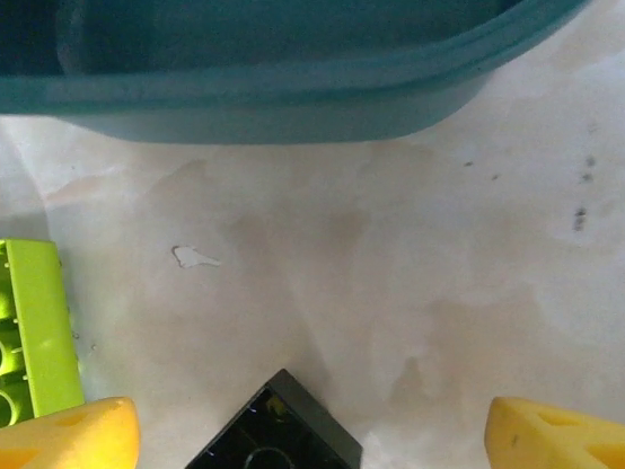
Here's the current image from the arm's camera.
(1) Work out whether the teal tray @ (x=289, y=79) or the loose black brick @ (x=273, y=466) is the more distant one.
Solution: The loose black brick.
